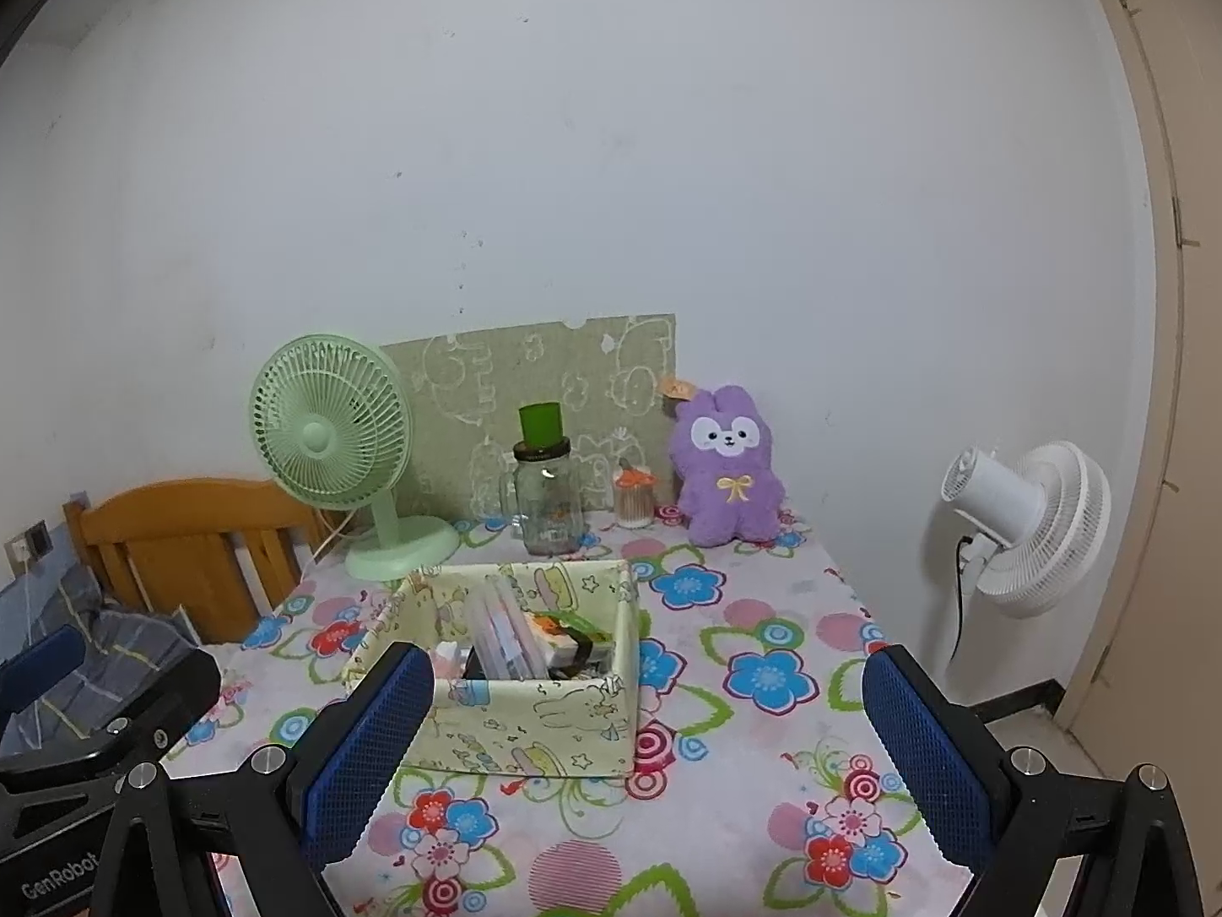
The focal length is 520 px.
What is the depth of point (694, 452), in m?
0.667
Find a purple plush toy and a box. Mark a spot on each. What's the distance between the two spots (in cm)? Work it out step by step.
Purple plush toy: at (732, 495), depth ≈ 63.9 cm
Box: at (489, 727), depth ≈ 30.8 cm
Offset in the image plane ≈ 26.1 cm
Depth offset = 63.9 - 30.8 = 33.1 cm
Total distance = √(offset in the image plane² + depth offset²) = √(26.1² + 33.1²) = 42.2 cm
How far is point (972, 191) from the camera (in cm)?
62.4
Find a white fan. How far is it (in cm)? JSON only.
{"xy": [1041, 513], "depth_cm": 60.9}
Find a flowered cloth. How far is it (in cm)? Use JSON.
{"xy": [765, 868], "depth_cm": 25.3}
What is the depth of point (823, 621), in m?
0.487
